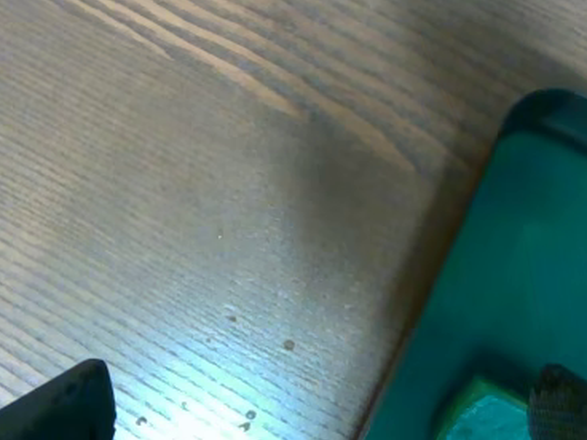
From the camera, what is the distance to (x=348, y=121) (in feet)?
0.850

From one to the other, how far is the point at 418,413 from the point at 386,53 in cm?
17.8

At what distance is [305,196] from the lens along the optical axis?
25.5 centimetres

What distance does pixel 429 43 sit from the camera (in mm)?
263

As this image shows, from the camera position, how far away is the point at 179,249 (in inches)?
10.02

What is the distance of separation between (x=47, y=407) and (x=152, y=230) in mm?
184

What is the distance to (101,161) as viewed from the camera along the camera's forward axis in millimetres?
262

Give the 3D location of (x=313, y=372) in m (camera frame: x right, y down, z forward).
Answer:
(0.010, 0.071, 0.244)

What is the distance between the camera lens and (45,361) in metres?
0.251

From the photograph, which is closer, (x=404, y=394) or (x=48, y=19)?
(x=404, y=394)

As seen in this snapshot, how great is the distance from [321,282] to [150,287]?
0.082m

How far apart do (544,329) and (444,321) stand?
0.158 ft

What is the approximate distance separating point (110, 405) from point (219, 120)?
0.605ft

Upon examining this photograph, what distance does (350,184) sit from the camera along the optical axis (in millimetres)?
255

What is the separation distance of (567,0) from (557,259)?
0.138 m

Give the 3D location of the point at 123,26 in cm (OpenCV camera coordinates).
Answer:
(-8.8, -10.1, 27.1)

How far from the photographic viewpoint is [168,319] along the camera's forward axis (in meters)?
0.250

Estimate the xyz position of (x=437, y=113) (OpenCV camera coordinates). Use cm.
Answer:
(7.3, -5.4, 25.8)

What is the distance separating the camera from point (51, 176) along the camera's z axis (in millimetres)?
262
